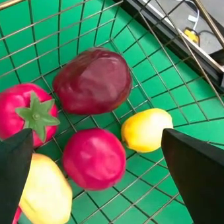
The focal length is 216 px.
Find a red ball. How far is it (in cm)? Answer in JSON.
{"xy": [94, 158], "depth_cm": 21.9}
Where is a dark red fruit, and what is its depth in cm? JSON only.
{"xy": [92, 80], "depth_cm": 22.1}
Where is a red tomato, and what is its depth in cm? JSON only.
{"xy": [24, 115], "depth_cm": 20.2}
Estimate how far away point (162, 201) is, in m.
0.289
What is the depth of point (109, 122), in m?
0.293
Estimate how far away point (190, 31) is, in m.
1.402
